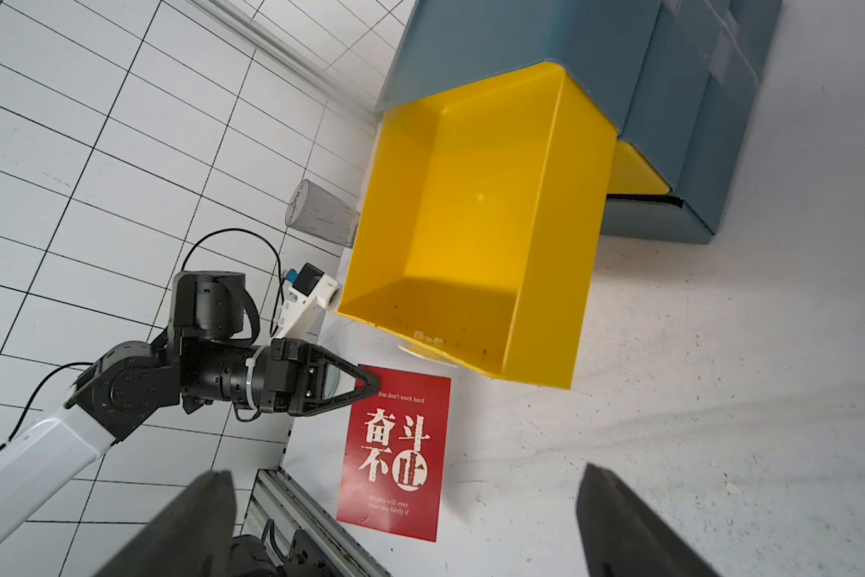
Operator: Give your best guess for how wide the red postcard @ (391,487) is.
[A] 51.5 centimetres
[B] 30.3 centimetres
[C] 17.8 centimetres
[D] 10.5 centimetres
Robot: D
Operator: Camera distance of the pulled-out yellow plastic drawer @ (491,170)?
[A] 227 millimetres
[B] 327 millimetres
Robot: B
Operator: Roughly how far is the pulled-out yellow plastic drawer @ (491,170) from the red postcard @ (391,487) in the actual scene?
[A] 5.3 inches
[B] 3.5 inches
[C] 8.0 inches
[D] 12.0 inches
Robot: D
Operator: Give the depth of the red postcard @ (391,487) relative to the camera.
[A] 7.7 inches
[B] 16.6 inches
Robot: B
